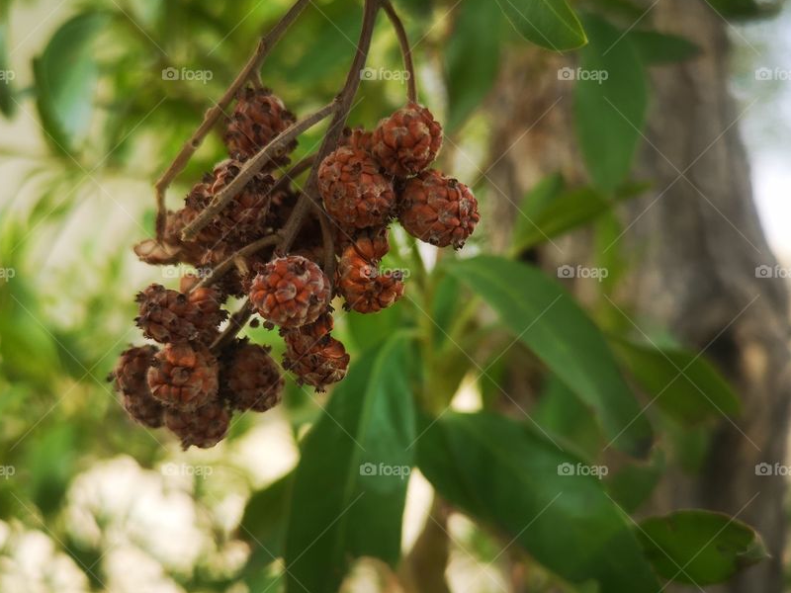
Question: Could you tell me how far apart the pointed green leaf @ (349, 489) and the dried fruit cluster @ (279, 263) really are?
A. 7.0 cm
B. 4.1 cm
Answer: A. 7.0 cm

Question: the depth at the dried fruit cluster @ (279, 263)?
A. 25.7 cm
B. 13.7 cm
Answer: B. 13.7 cm

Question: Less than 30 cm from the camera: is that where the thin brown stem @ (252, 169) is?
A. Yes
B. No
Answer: A. Yes

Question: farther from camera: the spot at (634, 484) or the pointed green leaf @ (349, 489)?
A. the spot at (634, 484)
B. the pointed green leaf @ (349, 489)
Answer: A. the spot at (634, 484)

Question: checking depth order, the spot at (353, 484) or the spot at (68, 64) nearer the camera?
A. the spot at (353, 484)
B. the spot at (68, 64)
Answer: A. the spot at (353, 484)

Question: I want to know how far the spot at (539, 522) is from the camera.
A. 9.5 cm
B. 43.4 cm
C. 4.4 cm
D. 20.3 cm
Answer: D. 20.3 cm

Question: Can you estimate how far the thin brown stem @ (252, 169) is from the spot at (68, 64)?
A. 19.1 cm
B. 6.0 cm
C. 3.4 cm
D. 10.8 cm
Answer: D. 10.8 cm

